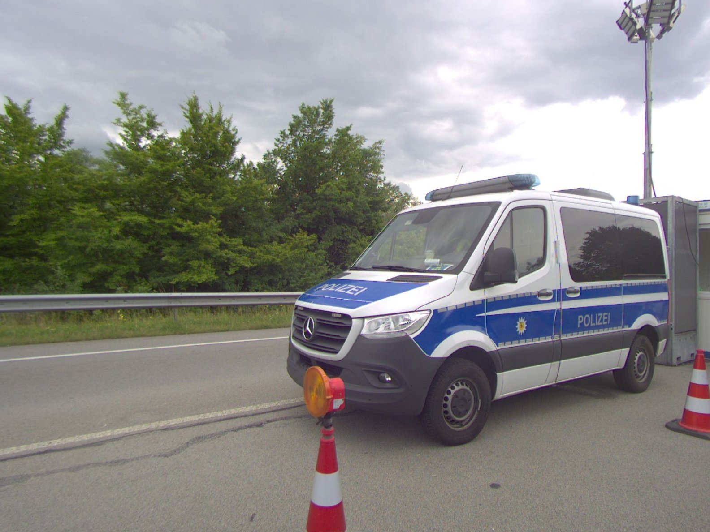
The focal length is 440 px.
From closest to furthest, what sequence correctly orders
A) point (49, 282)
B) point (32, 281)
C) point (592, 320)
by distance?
1. point (592, 320)
2. point (49, 282)
3. point (32, 281)

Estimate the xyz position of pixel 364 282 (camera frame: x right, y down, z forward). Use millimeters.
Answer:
(85, 144, 3892)

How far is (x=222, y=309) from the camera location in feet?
46.5

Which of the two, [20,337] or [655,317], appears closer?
[655,317]

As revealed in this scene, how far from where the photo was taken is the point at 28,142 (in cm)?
1270

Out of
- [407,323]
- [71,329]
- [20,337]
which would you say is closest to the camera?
[407,323]

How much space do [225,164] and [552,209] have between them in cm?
1473

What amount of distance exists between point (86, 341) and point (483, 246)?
22.6 ft

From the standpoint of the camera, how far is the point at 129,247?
13352mm

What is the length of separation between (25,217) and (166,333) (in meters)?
8.51

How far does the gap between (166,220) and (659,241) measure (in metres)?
13.7

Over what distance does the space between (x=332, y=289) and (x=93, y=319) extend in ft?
33.2

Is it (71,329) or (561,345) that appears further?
(71,329)

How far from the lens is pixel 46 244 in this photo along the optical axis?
1303 centimetres

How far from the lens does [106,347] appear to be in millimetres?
7285

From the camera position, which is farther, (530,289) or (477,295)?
(530,289)

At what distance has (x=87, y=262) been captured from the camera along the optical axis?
599 inches

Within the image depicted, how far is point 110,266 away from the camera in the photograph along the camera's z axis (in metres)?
13.4

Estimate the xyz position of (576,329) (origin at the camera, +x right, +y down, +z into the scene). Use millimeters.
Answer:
(2421, 665, 4827)

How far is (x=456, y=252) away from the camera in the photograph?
19.0 feet

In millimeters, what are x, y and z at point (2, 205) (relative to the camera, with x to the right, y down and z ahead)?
(-11852, -1943, 14822)

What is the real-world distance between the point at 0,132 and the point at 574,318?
1693cm

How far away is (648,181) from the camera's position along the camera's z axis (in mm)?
7902
